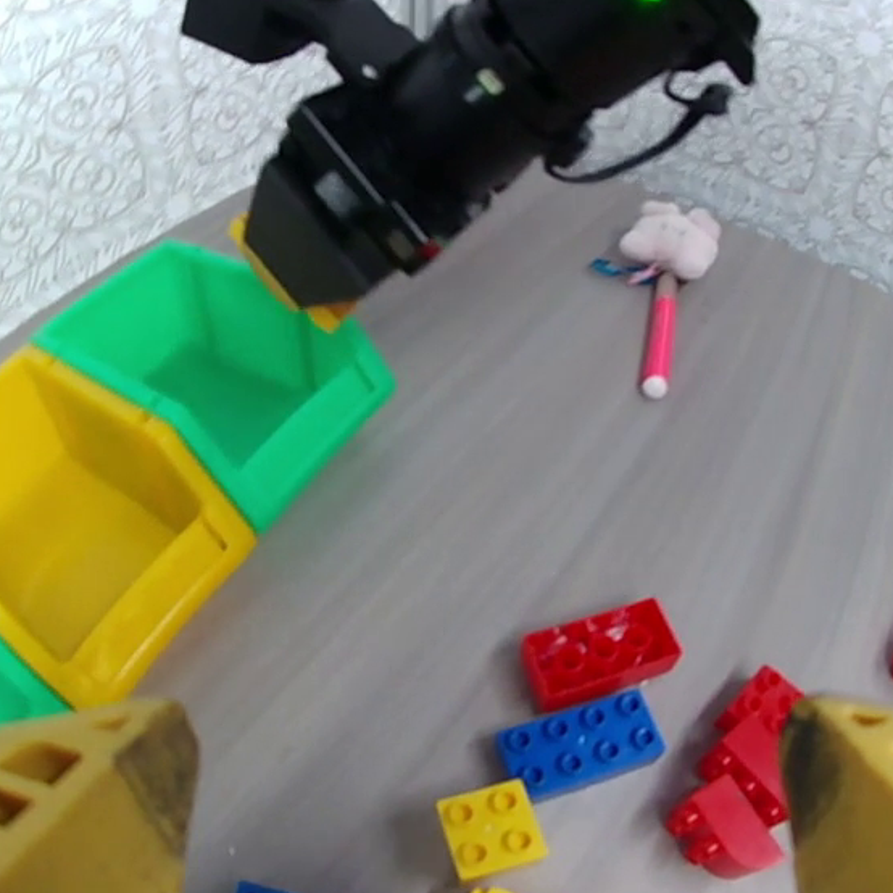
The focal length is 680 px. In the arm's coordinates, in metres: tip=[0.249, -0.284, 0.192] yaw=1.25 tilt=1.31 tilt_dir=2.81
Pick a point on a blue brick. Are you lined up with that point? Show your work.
Blue brick: at (566, 751)
Going straight down, the gripper lands at: (463, 879)
Error right in the image ≈ 0.041 m
Error up in the image ≈ 0.055 m
Image right, in the arm's axes = (cos(yaw), sin(yaw)) = (cos(1.25), sin(1.25)) = (0.315, 0.949)
Image up, in the arm's axes = (-sin(yaw), cos(yaw)) = (-0.949, 0.315)
Move = error right * image right + error up * image up = 0.041 * (0.315, 0.949) + 0.055 * (-0.949, 0.315) = (-0.039, 0.056) m
Goal = tip + move = (0.249, -0.284) + (-0.039, 0.056) = (0.210, -0.228) m
Length of the move = sqrt((-0.039)^2 + 0.056^2) = 0.068 m
Lined up (within 0.02 m)? 0.068 >= 0.02, so no
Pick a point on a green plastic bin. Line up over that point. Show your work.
Green plastic bin: at (186, 336)
Going straight down, the gripper lands at: (463, 879)
Error right in the image ≈ -0.188 m
Error up in the image ≈ 0.321 m
Image right, in the arm's axes = (cos(yaw), sin(yaw)) = (cos(1.25), sin(1.25)) = (0.315, 0.949)
Image up, in the arm's axes = (-sin(yaw), cos(yaw)) = (-0.949, 0.315)
Move = error right * image right + error up * image up = -0.188 * (0.315, 0.949) + 0.321 * (-0.949, 0.315) = (-0.364, -0.077) m
Goal = tip + move = (0.249, -0.284) + (-0.364, -0.077) = (-0.115, -0.361) m
Length of the move = sqrt((-0.364)^2 + (-0.077)^2) = 0.372 m
Lined up before moving (within 0.02 m)? 0.372 >= 0.02, so no
